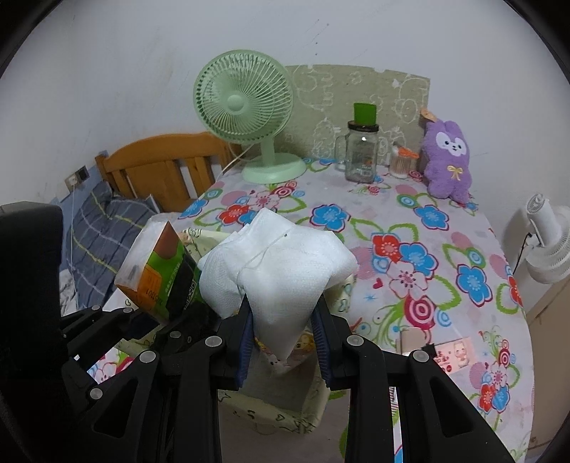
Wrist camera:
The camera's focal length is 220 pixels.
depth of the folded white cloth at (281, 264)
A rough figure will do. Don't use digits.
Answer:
eleven centimetres
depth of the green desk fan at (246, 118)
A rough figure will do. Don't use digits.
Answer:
thirty-seven centimetres
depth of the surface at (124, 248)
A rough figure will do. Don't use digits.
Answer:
seventy centimetres
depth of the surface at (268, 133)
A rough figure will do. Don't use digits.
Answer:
forty-two centimetres
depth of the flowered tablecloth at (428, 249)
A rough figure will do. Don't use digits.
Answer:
thirty-one centimetres
